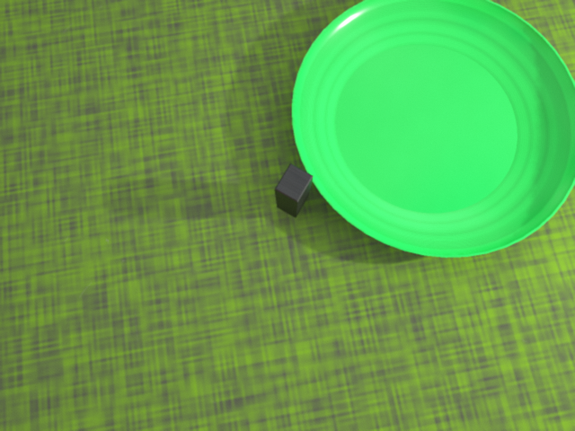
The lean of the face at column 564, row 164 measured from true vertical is 51 degrees.
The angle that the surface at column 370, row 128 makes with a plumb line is 90 degrees.
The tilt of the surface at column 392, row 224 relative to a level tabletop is 29 degrees.
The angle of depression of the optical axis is 79 degrees.
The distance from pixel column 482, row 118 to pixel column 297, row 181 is 20.1 centimeters.
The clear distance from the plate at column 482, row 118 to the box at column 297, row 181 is 0.5 centimeters.
